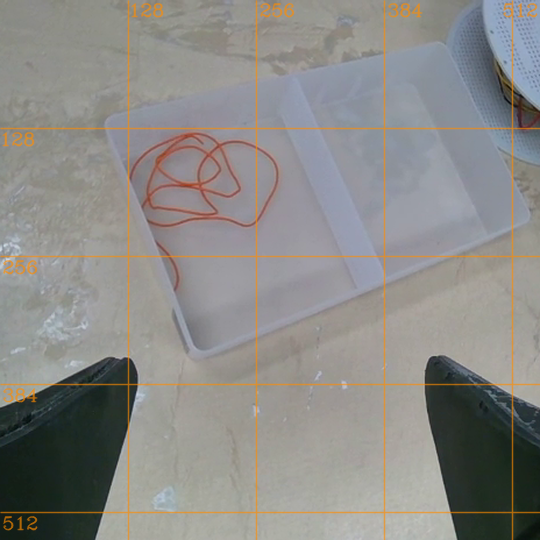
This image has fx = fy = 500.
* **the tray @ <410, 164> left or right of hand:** Right.
